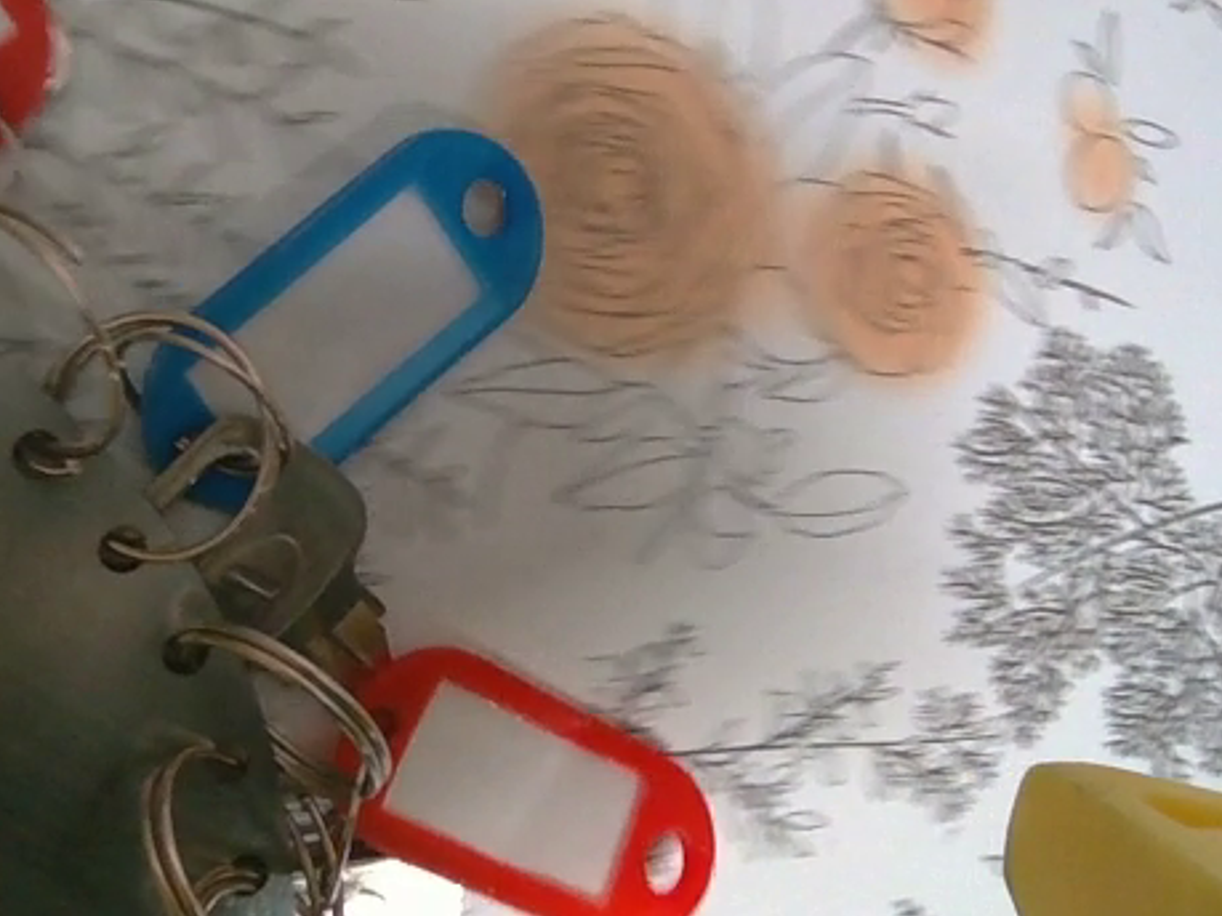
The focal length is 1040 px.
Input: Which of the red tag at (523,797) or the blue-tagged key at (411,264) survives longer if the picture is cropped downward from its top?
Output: The red tag.
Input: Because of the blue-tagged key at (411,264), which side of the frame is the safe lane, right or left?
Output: Right.
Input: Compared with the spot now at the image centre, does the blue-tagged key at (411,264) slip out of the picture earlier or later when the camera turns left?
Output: Later.
